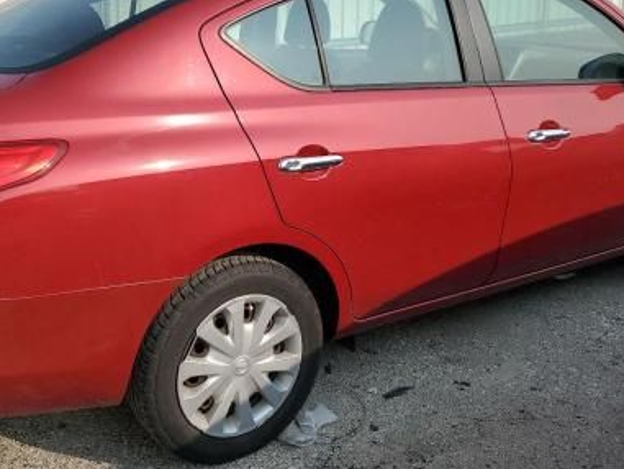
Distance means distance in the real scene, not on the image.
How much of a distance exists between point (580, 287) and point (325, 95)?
7.09 feet

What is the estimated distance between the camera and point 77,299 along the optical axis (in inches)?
93.8

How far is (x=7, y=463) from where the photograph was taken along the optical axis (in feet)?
9.33

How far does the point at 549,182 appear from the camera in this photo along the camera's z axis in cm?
345

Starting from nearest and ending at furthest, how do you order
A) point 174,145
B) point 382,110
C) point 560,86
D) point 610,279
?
1. point 174,145
2. point 382,110
3. point 560,86
4. point 610,279

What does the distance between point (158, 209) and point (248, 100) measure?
466mm

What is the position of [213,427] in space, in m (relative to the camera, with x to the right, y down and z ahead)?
(-0.32, 0.62, 2.80)

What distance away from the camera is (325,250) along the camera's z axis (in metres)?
2.86

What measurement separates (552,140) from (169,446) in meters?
1.87

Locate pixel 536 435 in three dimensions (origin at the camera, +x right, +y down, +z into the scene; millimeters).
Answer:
(784, 699, 3079)

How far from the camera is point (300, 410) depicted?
3.15m

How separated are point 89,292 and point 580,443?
5.77ft

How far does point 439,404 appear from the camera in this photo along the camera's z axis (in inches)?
129

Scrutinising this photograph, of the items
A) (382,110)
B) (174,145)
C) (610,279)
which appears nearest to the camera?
(174,145)

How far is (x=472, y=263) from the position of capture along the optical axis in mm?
3354

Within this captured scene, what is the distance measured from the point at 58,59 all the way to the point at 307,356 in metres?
1.26

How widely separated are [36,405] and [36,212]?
1.97 feet

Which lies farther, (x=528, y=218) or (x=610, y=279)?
(x=610, y=279)

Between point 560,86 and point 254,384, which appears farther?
point 560,86

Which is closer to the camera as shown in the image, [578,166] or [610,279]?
[578,166]

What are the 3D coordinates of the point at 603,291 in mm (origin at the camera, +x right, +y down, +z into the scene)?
(1452, 279, 4352)

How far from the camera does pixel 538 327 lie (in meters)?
3.93

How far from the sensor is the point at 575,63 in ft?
12.1
